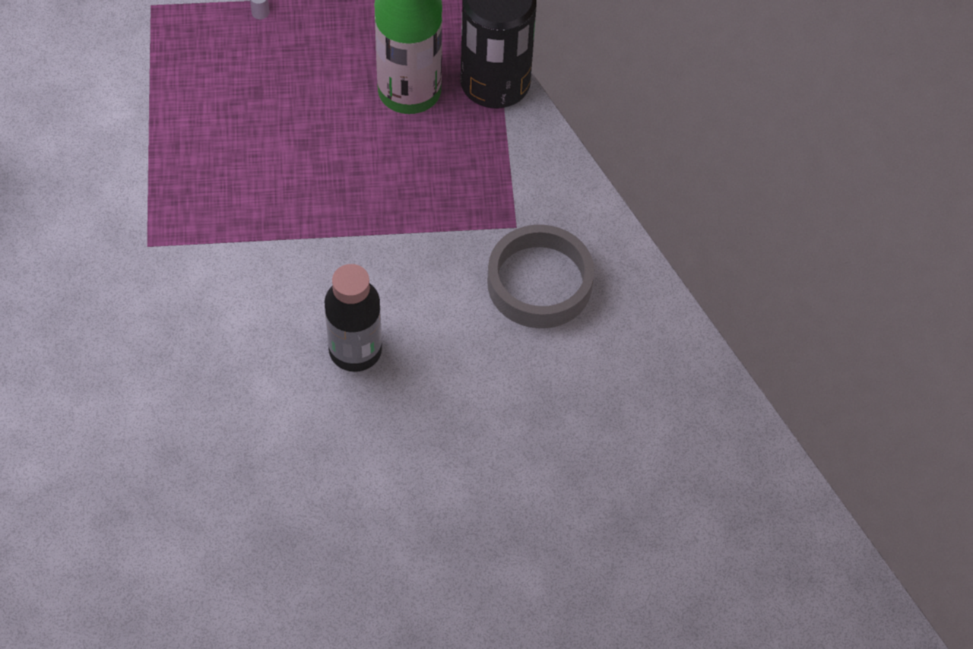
distance the bottle @ <353, 319> to the cap @ <260, 8>:
40 cm
distance pixel <535, 58> to the can @ <497, 50>:
92 cm
distance pixel <290, 127> to pixel <141, 580>:
46 cm
distance pixel <419, 33> to pixel <68, 115>:
34 cm
distance pixel <380, 66> to pixel <775, 130>:
96 cm
pixel <380, 66> camera depth:
170 cm
the bottle @ <353, 319> camera range:
152 cm
